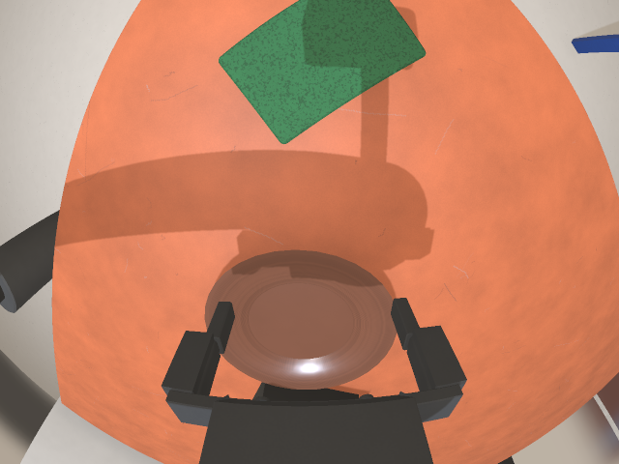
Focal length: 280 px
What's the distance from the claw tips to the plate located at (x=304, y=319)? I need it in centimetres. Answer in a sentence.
The distance separating the plate located at (x=304, y=319) from the fingertips is 6.6 centimetres.

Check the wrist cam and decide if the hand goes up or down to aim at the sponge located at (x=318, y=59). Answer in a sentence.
To aim directly at the sponge located at (x=318, y=59), the end effector must shift, in its own camera frame, up.

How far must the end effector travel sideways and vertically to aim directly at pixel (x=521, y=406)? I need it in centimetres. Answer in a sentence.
The in-plane displacement between the gripper axis and pixel (x=521, y=406) amounts to 33.3 centimetres right and 27.4 centimetres down.

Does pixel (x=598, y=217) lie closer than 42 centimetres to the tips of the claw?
yep

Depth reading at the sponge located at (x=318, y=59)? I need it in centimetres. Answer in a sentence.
The image puts the sponge located at (x=318, y=59) at a depth of 11.7 centimetres.

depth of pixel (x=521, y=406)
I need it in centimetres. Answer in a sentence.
In camera coordinates, pixel (x=521, y=406) has a depth of 29.6 centimetres.

